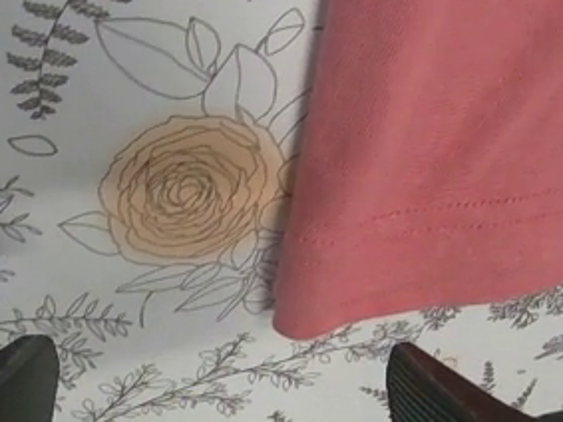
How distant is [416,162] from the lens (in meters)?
0.181

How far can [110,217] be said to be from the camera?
16.6 cm

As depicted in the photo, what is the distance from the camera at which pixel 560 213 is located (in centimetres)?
20.4

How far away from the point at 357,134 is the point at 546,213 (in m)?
0.067

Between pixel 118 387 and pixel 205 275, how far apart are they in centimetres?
4.3

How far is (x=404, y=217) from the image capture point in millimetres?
190

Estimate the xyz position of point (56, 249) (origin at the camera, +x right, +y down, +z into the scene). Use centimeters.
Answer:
(-4.9, 0.8, 16.7)

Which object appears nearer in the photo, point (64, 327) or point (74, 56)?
point (74, 56)

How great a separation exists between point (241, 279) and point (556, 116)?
8.3 centimetres

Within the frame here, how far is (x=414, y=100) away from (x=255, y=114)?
3.3 centimetres

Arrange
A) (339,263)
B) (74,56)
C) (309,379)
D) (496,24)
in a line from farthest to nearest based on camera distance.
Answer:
(309,379)
(339,263)
(496,24)
(74,56)

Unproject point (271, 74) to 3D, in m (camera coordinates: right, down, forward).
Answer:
(-0.002, -0.027, 0.157)

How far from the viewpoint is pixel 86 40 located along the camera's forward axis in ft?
0.458

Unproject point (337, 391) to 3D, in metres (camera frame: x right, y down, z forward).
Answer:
(0.017, 0.055, 0.236)

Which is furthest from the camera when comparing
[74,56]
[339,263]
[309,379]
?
[309,379]

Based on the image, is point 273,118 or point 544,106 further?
point 544,106

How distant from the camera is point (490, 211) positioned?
0.644 feet

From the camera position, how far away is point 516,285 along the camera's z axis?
21.0 centimetres

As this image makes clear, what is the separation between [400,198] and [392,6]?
0.175ft

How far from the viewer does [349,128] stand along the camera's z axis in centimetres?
16.2

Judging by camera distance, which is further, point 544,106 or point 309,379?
point 309,379

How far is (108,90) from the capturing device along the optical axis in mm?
147

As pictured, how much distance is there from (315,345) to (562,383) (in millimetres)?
109
